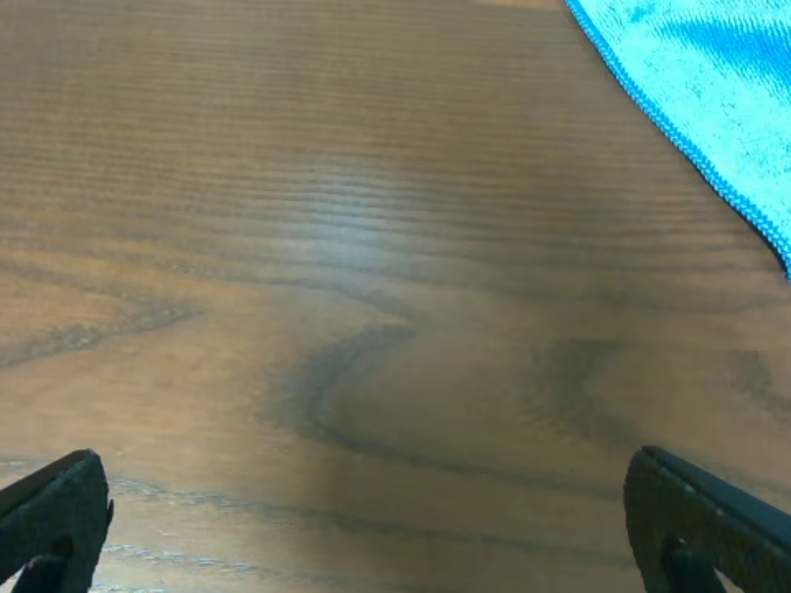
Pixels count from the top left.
depth to the blue cloth located at (755, 74): 25.1 centimetres.
the blue cloth located at (755, 74) lateral position vs fingertips: 18.8 centimetres to the right.
